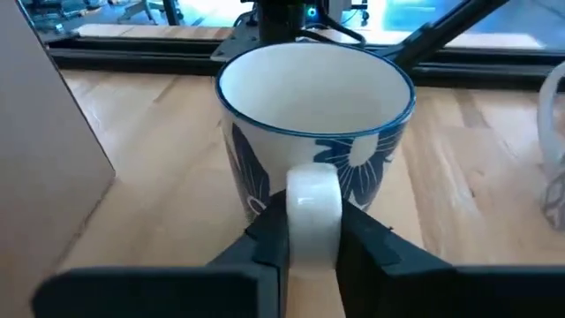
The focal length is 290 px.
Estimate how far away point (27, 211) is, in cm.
15.5
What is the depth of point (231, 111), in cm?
10.7
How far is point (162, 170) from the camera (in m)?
0.237
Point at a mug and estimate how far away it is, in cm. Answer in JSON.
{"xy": [319, 97], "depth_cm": 15.8}
